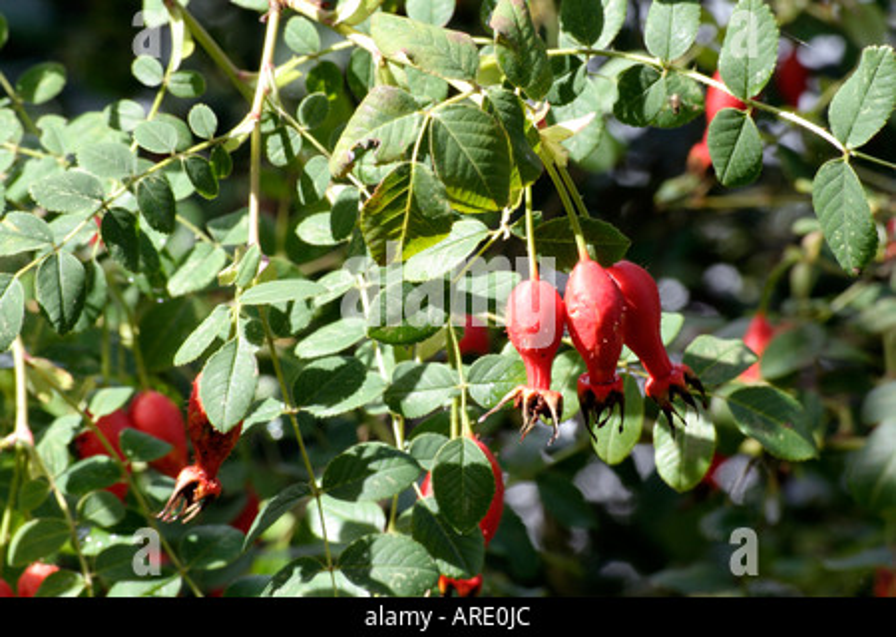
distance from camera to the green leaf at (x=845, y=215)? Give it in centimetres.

41.3 centimetres.

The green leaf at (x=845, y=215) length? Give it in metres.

Around 0.027 metres long.

